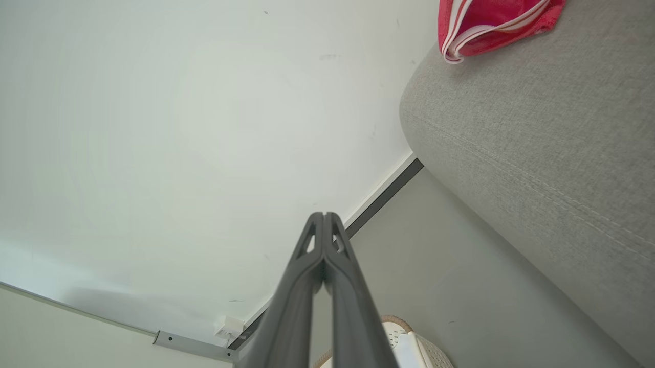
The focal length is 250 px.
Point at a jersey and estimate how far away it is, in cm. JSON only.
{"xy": [492, 23], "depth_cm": 22.7}
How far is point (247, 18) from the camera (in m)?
0.535
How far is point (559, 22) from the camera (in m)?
0.200
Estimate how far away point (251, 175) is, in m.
0.734
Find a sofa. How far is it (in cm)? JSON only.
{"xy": [552, 153], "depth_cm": 18.3}
